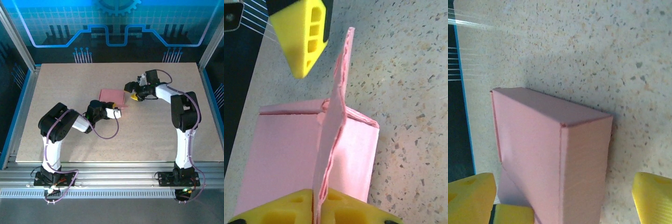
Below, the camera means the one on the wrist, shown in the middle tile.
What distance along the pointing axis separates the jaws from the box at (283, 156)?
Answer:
3.9 cm
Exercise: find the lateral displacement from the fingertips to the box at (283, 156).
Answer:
2.0 cm to the left
